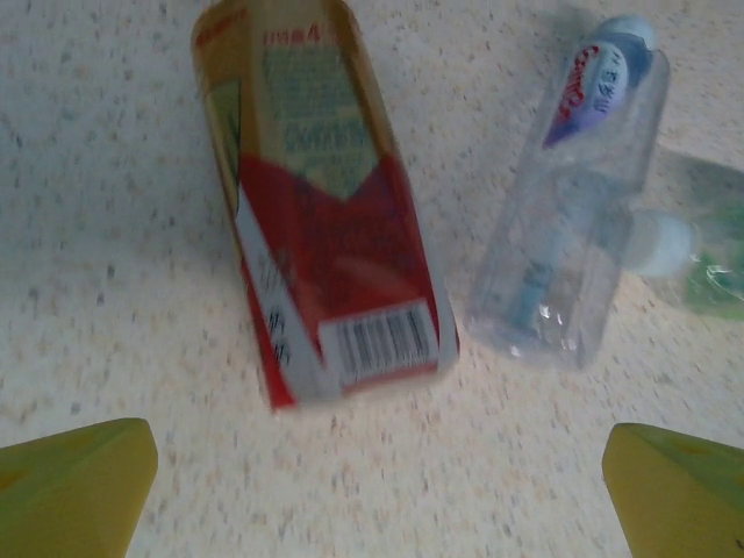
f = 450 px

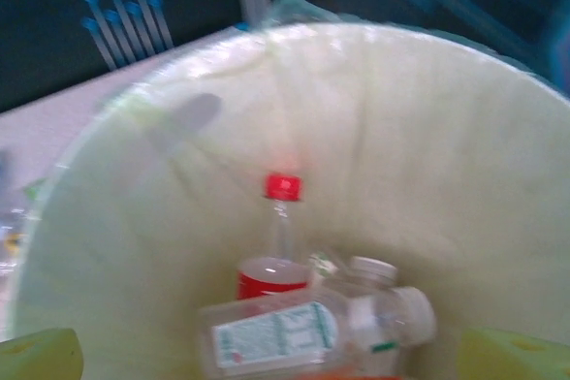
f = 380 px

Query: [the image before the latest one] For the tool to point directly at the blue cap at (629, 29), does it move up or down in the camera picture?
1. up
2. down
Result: 1
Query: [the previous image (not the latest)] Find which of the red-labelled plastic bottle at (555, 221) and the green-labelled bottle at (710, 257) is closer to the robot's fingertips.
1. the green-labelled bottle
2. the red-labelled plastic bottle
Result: 2
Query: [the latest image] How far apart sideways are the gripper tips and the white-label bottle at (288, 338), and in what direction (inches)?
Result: Right: 0.6 in.
